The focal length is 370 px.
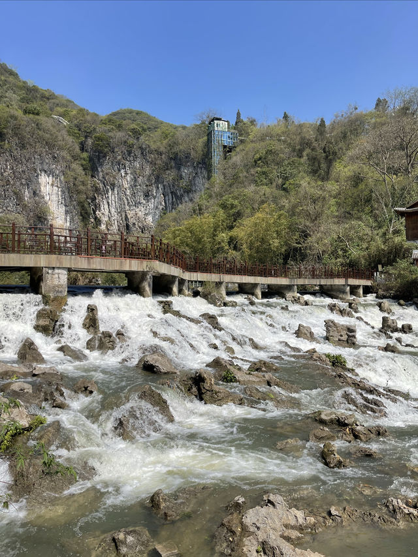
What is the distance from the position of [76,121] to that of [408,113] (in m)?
53.2

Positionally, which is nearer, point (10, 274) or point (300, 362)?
point (300, 362)

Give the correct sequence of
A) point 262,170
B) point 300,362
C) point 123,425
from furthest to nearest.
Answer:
1. point 262,170
2. point 300,362
3. point 123,425

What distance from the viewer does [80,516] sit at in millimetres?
5031

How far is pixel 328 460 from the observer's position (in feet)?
20.9

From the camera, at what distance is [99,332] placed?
14242 mm

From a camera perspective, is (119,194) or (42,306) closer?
(42,306)

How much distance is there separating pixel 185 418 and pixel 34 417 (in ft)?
10.6

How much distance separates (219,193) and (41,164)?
25584mm

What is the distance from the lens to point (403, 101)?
43.8 meters

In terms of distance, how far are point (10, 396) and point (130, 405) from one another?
248 centimetres

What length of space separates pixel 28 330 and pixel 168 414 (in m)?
7.67

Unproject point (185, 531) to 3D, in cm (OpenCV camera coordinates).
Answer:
(-30, 322, 471)

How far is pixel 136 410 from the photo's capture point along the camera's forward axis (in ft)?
26.6

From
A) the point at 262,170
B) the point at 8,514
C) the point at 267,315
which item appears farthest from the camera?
the point at 262,170

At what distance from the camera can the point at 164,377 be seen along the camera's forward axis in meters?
10.4

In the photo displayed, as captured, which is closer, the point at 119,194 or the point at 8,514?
the point at 8,514

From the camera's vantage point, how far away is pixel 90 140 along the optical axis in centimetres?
6228

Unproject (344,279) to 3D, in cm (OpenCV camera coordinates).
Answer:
(1131, 11, 3095)

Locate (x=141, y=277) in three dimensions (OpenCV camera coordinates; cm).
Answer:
(-345, -3, 1892)

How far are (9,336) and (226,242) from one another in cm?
2831

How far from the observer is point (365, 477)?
6016 mm

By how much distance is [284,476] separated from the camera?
236 inches
